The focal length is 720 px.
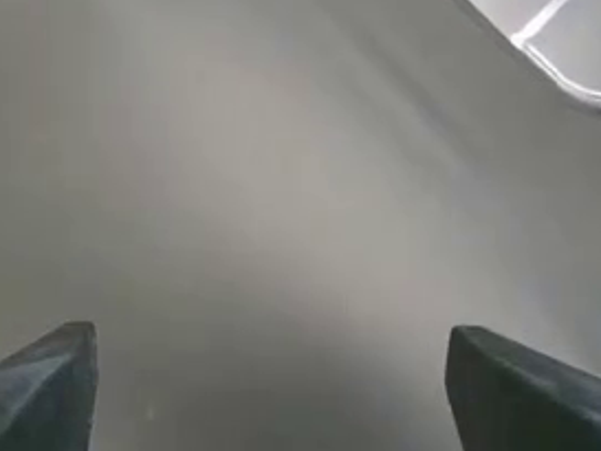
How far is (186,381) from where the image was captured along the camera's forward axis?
0.799 ft

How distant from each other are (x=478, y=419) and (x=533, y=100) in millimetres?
185

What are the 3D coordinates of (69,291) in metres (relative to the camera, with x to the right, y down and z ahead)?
(-0.083, 0.024, 0.247)

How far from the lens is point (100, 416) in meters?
0.24

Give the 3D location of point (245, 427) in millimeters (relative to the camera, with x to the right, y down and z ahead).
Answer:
(-19, 69, 242)

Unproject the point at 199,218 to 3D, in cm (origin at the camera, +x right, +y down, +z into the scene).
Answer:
(-3.7, -0.2, 25.3)

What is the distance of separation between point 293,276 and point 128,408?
0.07m

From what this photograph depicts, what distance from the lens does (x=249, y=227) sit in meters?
0.25

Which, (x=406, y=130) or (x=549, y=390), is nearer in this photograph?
(x=549, y=390)

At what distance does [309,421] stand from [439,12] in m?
0.15

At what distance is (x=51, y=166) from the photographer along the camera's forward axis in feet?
0.83

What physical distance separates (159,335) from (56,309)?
3.9 centimetres

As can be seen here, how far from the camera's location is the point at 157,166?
25.5 centimetres

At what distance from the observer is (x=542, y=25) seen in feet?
0.87

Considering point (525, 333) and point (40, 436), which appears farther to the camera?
point (525, 333)

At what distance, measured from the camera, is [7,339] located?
0.24m

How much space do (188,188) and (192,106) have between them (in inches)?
1.20

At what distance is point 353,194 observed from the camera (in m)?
0.26

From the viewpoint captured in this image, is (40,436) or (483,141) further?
(483,141)

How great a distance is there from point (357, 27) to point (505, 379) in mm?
195

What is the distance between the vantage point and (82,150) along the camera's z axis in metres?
0.26
